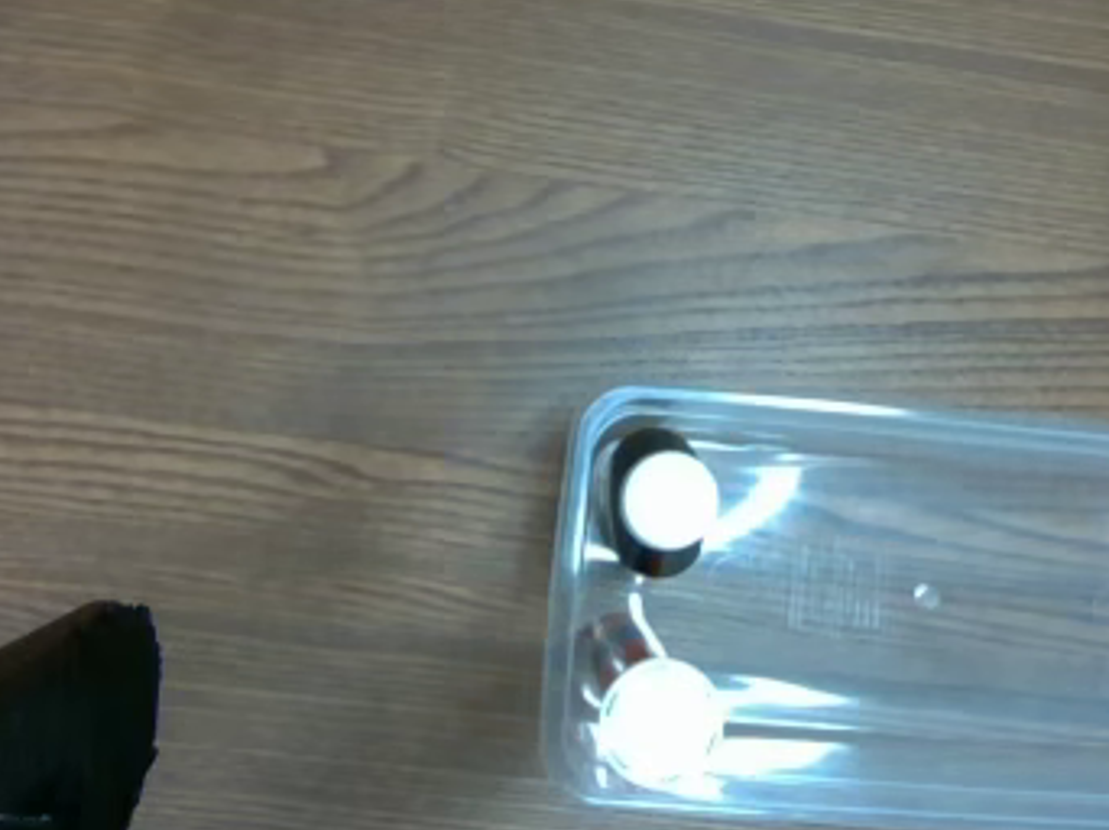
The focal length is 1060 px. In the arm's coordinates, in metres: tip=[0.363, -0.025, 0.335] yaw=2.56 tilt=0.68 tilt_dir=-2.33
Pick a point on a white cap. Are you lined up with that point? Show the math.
White cap: pixel (669, 484)
Where the gripper would land if lowered straight down: (531, 552)
Gap right in the picture ≈ 0.038 m
Gap up in the picture ≈ 0.024 m
Picture right, in the arm's axes = (cos(yaw), sin(yaw)) = (cos(2.56), sin(2.56)) = (-0.836, 0.549)
Picture up, in the arm's axes = (-sin(yaw), cos(yaw)) = (-0.549, -0.836)
Move = gap right * picture right + gap up * picture up = 0.038 * (-0.836, 0.549) + 0.024 * (-0.549, -0.836) = (-0.045, 0.001) m
New position = tip + move = (0.363, -0.025) + (-0.045, 0.001) = (0.318, -0.024) m
Distance to move = sqrt((-0.045)^2 + 0.001^2) = 0.045 m
Lined up (within 0.02 m)? 0.045 >= 0.02, so no
